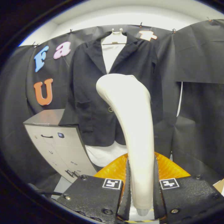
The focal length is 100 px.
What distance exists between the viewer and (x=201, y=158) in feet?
1.738

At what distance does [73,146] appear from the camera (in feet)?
1.760

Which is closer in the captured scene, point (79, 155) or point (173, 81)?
point (79, 155)

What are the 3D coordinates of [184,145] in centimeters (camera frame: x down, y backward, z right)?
(41.4, -77.5, 71.4)

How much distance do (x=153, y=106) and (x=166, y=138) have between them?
668 mm

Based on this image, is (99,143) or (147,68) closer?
(147,68)

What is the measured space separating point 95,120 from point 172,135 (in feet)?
2.802

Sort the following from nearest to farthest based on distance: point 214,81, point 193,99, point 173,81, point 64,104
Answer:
point 214,81 → point 193,99 → point 173,81 → point 64,104

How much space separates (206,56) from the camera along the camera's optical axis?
1.060ft

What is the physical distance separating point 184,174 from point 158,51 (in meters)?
1.133

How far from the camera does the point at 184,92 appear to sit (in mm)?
767

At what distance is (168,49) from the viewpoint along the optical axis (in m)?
0.741

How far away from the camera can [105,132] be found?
447 mm

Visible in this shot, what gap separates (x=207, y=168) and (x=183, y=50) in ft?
4.258

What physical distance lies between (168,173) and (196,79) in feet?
2.525

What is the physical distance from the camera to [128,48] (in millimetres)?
369

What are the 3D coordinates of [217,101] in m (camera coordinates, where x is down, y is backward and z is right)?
(-0.092, -0.377, 0.679)

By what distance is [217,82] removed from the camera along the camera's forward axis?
30.8 centimetres

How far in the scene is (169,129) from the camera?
0.884 m

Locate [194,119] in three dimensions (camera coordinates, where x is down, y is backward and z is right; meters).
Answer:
(0.078, -0.655, 0.705)

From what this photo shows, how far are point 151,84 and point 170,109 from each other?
2.028ft

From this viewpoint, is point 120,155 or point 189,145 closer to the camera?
point 120,155

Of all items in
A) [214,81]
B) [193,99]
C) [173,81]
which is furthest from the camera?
[173,81]
